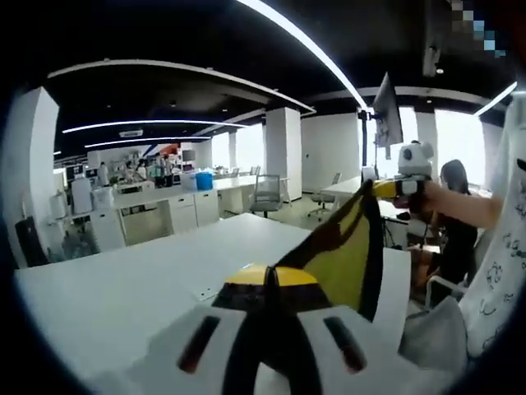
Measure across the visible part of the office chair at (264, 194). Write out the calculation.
Real size ≈ 51.1 cm
Edges: (254, 192), (280, 198)
Size in the image = √((280 - 254)² + (198 - 192)²) = 27 px
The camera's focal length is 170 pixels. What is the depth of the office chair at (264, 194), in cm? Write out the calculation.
Depth = focal length · real size / size in the image = 170 · 51.1 / 27 = 321.7 cm
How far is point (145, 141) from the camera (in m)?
5.42
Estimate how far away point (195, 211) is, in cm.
237.6
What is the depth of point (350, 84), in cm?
260.6
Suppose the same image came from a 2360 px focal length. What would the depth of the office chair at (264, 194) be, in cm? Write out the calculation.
Depth = focal length · real size / size in the image = 2360 · 51.1 / 27 = 4466.5 cm
